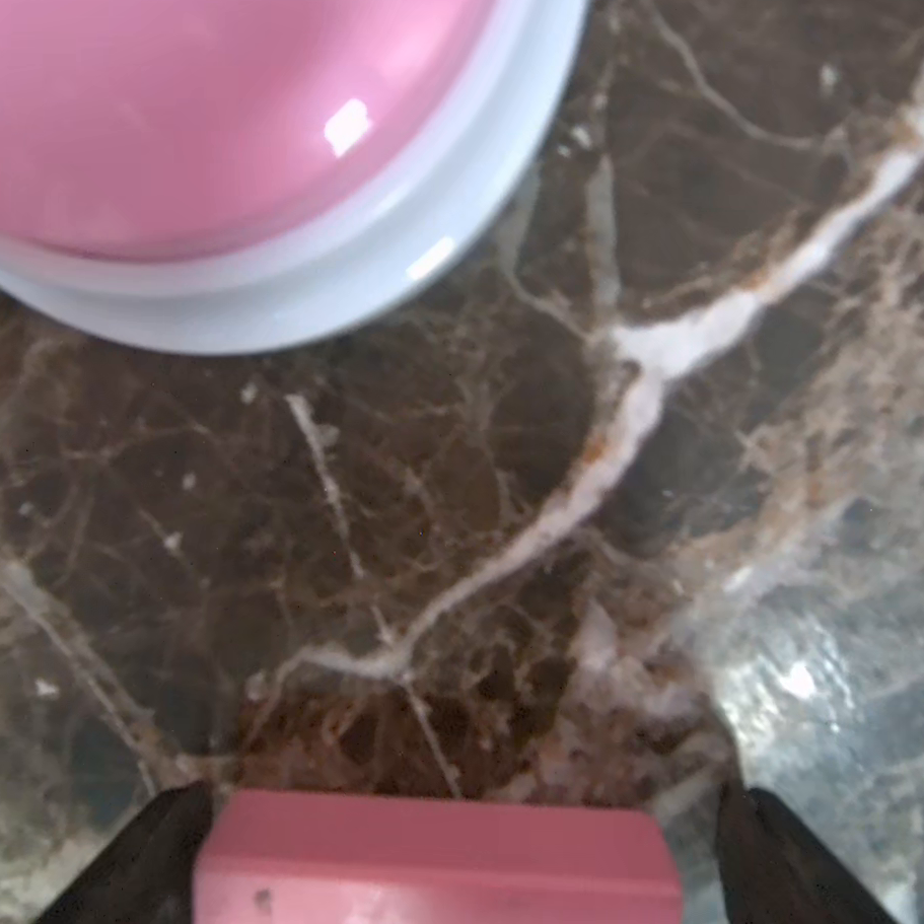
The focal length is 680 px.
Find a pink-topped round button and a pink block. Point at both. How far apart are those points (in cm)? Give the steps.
Pink-topped round button: pixel (117, 23), depth ≈ 5.4 cm
Pink block: pixel (395, 911), depth ≈ 8.4 cm
Gap across the image ≈ 8.7 cm
Depth gap = 8.4 − 5.4 = 3.0 cm
Straight-line distance = √(gap across the image² + depth gap²) = √(8.7² + 3.0²) = 9.2 cm
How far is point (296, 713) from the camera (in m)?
0.097
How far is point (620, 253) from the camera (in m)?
0.089
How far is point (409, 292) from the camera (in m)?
0.082
